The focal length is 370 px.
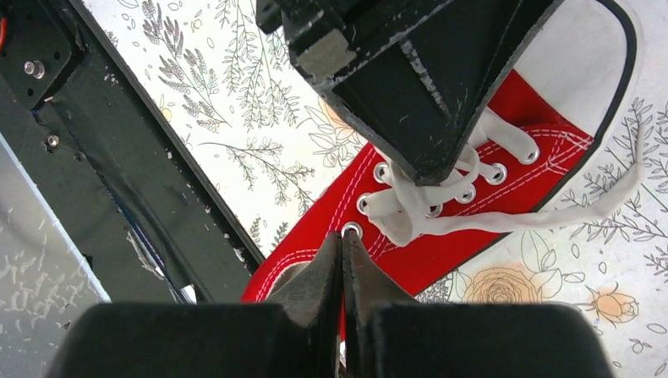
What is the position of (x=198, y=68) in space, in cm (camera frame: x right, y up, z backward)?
(-9.3, 8.2, -25.4)

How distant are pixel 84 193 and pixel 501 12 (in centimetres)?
31.5

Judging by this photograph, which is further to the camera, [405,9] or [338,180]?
[338,180]

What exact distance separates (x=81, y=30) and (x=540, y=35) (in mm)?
313

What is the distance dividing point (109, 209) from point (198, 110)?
10.9 cm

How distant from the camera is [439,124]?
0.121 m

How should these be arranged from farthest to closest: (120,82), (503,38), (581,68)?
(120,82) > (581,68) > (503,38)

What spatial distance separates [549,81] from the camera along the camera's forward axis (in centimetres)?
14.9

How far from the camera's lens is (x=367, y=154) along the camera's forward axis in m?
0.169

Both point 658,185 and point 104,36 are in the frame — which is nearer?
point 658,185

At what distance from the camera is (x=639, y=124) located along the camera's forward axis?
0.578 ft

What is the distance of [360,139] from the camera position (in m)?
0.222

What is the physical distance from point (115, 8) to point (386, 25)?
0.276 metres

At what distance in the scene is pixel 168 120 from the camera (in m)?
0.265

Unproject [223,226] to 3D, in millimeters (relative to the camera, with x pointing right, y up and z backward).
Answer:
(-77, -26, -259)

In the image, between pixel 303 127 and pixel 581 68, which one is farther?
pixel 303 127

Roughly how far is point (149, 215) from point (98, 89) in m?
0.104

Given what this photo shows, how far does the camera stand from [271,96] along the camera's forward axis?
0.238 meters

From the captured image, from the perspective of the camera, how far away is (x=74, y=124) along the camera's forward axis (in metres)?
0.291

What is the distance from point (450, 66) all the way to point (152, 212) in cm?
24.9

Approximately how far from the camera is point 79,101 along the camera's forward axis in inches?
11.37

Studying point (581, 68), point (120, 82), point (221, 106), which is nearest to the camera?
point (581, 68)

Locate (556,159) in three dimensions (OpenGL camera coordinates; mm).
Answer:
(98, 13, -156)
